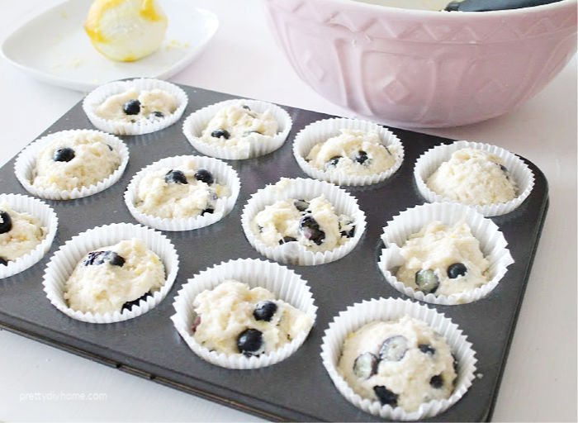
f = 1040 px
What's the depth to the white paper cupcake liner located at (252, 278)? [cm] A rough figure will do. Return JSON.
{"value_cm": 52}
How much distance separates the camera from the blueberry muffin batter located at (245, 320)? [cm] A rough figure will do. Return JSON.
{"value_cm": 49}
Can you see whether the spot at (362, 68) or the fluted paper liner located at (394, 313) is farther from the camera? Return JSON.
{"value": "spot at (362, 68)"}
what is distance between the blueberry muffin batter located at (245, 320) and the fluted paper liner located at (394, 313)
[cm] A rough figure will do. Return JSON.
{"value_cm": 7}
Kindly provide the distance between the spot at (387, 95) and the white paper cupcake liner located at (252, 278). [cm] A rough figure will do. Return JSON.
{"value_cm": 15}
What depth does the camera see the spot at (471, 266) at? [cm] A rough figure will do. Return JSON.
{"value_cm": 52}
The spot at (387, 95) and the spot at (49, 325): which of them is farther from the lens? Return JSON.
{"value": "spot at (387, 95)"}
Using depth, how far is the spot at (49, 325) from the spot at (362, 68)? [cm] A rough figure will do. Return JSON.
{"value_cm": 22}
